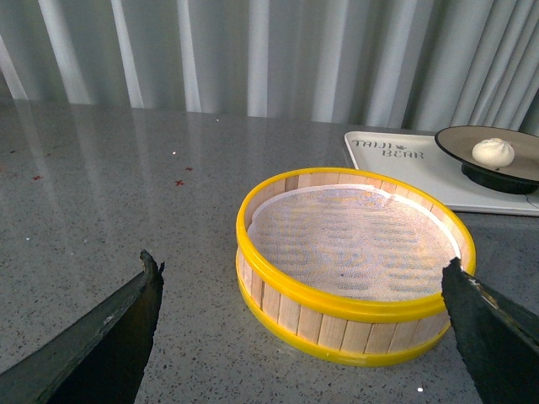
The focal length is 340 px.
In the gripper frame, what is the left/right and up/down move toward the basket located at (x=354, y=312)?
To center the basket located at (x=354, y=312) on the tool axis, the gripper moves 0.050 m to the right and 0.109 m down.

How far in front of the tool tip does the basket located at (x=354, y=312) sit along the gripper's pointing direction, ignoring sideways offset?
The remaining forward travel before the fingers are even with the basket located at (x=354, y=312) is 0.086 m.

